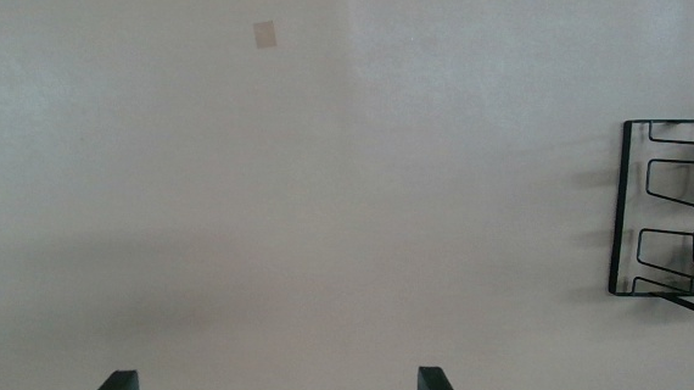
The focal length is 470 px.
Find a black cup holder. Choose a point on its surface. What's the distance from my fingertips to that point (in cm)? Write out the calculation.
Where the fingertips would meet: pixel (280, 377), depth ≈ 16.4 cm
Black cup holder: pixel (654, 212), depth ≈ 60.2 cm
Forward = object depth - fingertip depth = 60.2 - 16.4 = 43.8 cm
Right of the fingertips ≈ 45.3 cm
Down from the fingertips ≈ -4.5 cm
Distance = √(forward² + right² + down²) = √(43.8² + 45.3² + (-4.5)²) = 63.2 cm
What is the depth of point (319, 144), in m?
0.576
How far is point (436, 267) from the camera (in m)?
0.601
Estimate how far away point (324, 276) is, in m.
0.597
